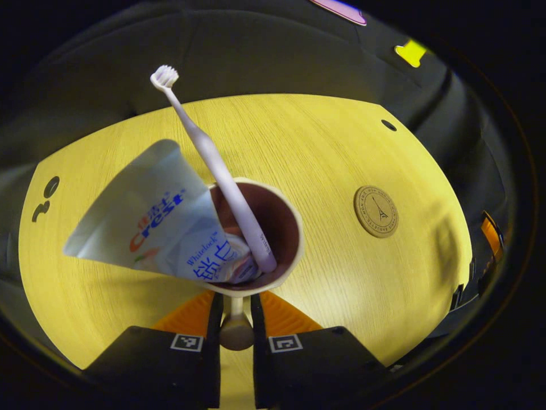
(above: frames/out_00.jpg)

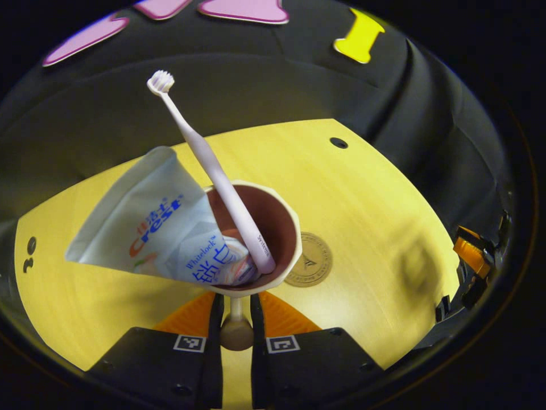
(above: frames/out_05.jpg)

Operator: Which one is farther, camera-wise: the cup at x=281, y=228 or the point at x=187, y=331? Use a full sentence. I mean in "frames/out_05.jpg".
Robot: Of the cup at x=281, y=228 and the point at x=187, y=331, the one sitting further away is the cup at x=281, y=228.
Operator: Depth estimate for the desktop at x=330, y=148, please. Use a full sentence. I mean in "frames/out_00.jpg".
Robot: The desktop at x=330, y=148 has a depth from the camera of 28.8 cm.
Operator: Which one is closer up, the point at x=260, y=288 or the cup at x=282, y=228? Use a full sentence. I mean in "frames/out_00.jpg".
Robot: Comparing the point at x=260, y=288 with the cup at x=282, y=228, the nearer to the camera is the point at x=260, y=288.
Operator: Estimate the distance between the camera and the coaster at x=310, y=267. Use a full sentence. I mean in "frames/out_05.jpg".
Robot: The estimated depth of the coaster at x=310, y=267 from the camera is 24.3 cm.
